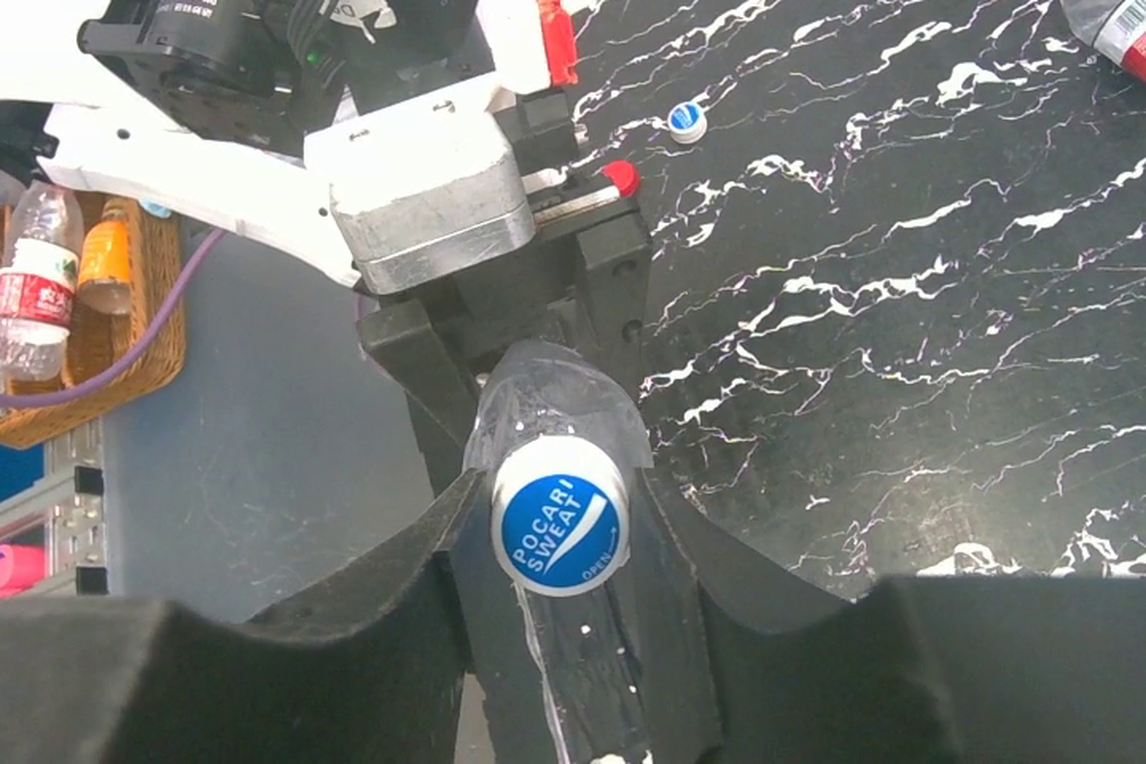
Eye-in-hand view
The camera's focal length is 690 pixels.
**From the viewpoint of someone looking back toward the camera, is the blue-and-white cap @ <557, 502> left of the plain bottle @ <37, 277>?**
yes

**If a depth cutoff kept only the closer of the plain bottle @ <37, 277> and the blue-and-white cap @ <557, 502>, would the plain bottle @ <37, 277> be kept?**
no

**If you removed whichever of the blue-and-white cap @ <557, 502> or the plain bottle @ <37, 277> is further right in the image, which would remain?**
the plain bottle

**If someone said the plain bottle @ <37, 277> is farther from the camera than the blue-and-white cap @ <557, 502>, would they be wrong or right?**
right

